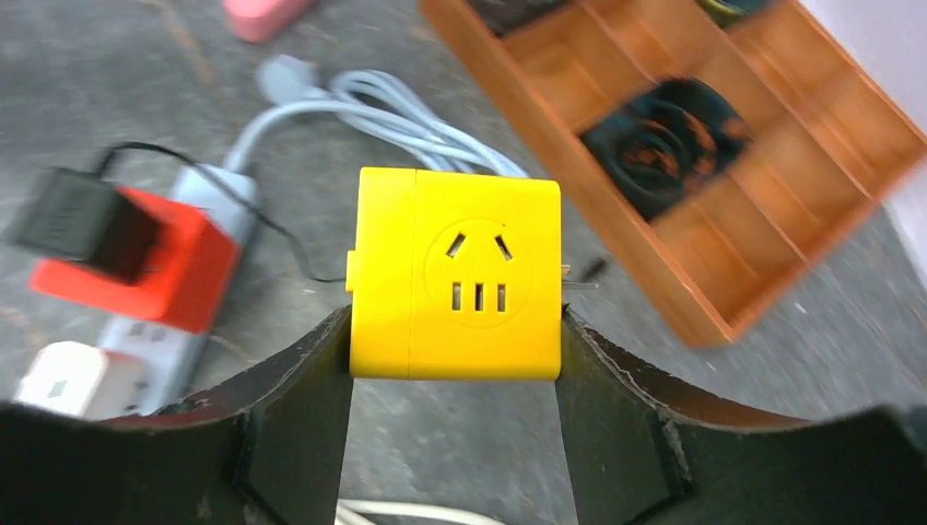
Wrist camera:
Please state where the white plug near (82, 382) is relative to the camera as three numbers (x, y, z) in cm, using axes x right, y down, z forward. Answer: (-18.0, 5.6, 22.2)
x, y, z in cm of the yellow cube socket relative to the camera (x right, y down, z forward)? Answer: (-0.2, 0.6, 12.8)
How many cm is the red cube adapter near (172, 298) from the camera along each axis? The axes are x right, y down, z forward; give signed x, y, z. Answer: (-14.0, 1.6, 22.7)
